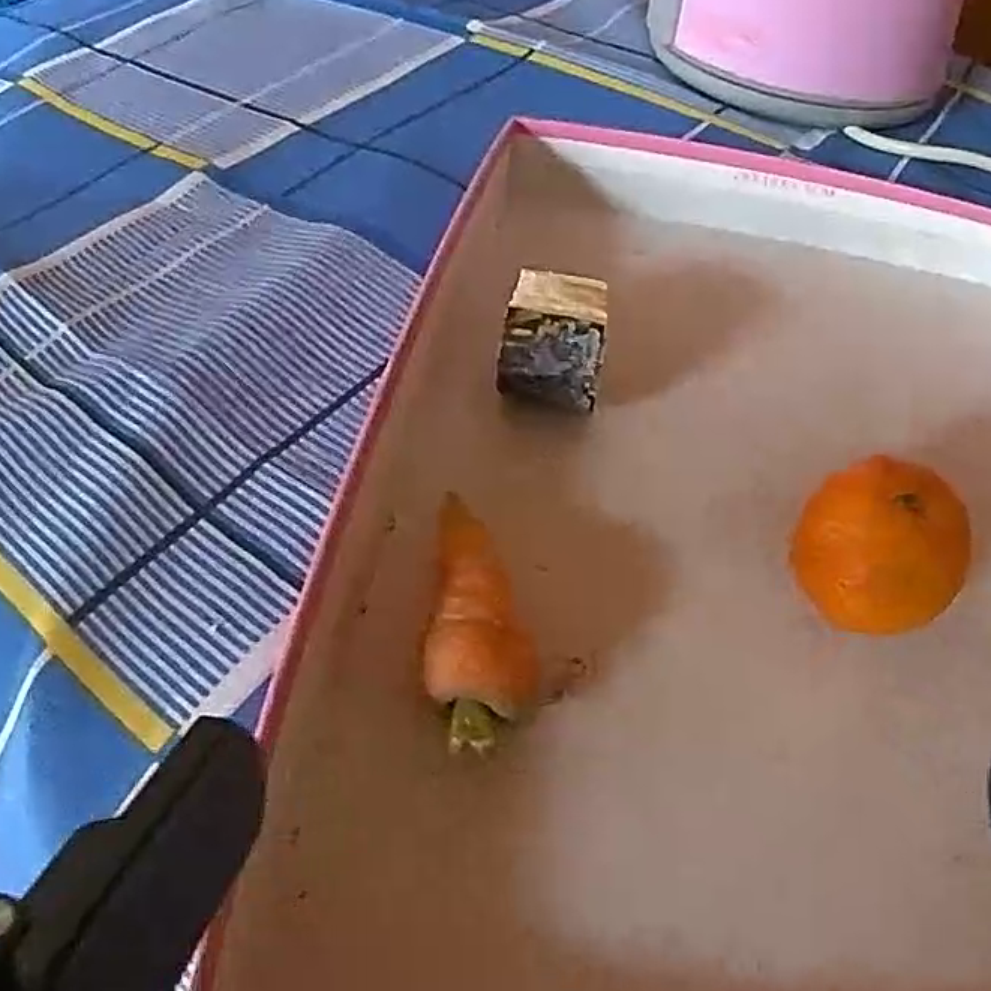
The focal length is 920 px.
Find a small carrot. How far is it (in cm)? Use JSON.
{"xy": [477, 648], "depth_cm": 16.6}
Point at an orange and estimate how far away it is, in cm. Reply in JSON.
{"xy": [885, 534], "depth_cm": 18.0}
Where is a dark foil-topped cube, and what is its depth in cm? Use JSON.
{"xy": [552, 351], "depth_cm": 21.6}
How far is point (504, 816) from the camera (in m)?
0.162
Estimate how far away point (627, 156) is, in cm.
29.2
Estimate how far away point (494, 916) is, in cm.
14.9
